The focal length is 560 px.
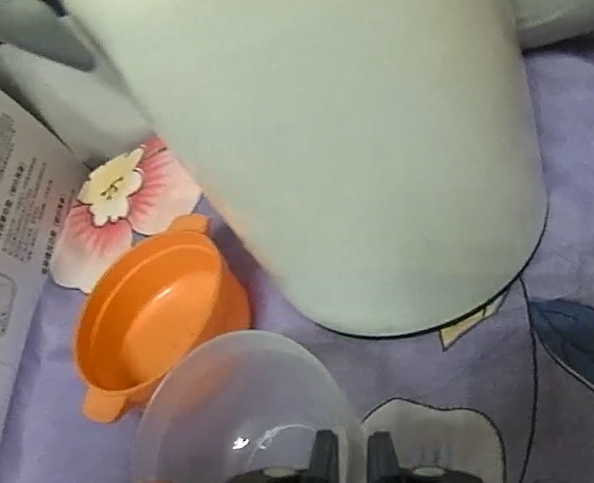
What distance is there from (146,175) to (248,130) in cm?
23.4

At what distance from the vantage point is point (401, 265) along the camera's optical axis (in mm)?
212

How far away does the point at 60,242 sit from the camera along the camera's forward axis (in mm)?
378

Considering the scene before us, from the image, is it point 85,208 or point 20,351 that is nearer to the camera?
point 20,351

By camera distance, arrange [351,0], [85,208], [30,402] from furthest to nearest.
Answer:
[85,208] → [30,402] → [351,0]

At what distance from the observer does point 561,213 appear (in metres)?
0.241

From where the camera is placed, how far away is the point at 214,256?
0.267 meters

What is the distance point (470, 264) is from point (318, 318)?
0.249 ft

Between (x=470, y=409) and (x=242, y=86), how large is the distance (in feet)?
0.482

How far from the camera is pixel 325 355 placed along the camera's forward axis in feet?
0.832

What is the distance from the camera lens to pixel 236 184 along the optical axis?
19.8cm

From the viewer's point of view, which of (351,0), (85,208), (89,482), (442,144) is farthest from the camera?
(85,208)

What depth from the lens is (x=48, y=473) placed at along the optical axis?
0.278 metres

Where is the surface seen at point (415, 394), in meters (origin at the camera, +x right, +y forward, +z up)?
(0.048, 0.221, -0.063)

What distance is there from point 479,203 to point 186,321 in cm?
17.2

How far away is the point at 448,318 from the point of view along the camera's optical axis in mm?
231

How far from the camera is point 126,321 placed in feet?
1.020

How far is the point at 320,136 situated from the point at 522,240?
0.357 feet

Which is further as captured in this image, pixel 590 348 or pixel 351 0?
pixel 590 348

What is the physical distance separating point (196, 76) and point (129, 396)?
0.501 feet

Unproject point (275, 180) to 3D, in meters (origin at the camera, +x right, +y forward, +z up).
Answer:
(-0.007, 0.187, 0.020)

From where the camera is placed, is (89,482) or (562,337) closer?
(562,337)

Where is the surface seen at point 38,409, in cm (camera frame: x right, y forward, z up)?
(-16.0, 30.7, -9.7)
